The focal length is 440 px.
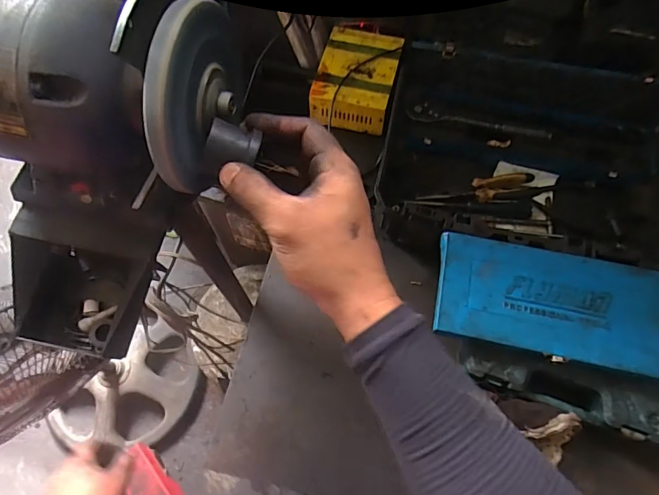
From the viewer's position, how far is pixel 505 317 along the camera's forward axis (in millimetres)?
588

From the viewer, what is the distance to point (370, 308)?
294mm

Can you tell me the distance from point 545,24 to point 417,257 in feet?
1.58

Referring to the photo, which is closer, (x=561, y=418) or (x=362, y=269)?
(x=362, y=269)

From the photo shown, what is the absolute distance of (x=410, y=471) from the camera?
30.1cm

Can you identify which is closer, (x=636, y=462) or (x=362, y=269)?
(x=362, y=269)

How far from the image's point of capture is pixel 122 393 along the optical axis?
1.32 metres

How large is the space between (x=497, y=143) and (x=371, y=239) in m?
0.54

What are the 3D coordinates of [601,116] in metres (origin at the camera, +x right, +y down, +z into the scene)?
(0.449, -0.217, 0.724)

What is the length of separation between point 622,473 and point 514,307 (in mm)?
256

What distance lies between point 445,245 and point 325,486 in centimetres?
37.5

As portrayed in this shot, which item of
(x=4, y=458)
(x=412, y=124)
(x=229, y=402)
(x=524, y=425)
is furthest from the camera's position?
(x=4, y=458)

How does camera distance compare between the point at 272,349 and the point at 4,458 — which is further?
the point at 4,458

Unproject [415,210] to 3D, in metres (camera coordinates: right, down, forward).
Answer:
(0.128, -0.055, 0.654)

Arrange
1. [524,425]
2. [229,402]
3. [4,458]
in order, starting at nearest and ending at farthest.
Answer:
[524,425] → [229,402] → [4,458]

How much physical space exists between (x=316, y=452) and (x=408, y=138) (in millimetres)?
535

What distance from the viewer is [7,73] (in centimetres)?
28.7

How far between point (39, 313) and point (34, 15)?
308 millimetres

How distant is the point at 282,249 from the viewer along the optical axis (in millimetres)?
292

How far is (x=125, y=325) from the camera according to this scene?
455mm

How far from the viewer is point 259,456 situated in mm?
612

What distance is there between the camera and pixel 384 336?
28.9 centimetres

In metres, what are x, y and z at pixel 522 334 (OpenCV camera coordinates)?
(0.253, 0.114, 0.576)
